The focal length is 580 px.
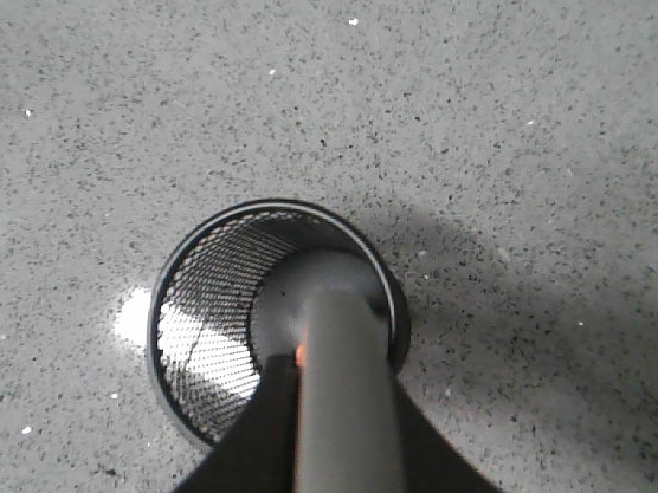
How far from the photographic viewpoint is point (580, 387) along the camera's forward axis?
258 mm

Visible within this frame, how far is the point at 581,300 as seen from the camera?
0.864 ft

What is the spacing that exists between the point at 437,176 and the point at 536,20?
91 mm

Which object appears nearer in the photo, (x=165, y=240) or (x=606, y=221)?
(x=606, y=221)

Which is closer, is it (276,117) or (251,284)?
(251,284)

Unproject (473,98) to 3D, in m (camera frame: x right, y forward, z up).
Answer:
(0.071, 0.285, 0.073)

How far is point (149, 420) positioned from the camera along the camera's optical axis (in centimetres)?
29.3

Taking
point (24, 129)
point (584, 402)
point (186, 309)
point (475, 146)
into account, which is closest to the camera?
point (186, 309)

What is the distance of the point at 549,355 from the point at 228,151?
0.186 metres

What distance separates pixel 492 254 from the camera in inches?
10.76

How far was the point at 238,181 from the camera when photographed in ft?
0.989

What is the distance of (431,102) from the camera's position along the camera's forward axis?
0.948 feet

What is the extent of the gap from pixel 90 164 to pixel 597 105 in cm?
26.2

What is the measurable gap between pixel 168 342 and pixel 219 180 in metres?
0.117

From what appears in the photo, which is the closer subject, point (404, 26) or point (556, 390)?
point (556, 390)

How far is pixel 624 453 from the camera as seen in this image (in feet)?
0.825

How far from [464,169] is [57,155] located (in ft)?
0.727

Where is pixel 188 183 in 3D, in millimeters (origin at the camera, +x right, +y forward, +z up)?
(-74, 307, 33)

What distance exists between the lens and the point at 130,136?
31.7 centimetres

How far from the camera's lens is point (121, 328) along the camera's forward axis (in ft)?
0.993

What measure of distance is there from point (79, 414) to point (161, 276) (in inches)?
5.64

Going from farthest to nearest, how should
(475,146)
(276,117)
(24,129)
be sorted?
(24,129), (276,117), (475,146)

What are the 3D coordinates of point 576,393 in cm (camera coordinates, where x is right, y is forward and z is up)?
(10.9, 25.8, -6.5)
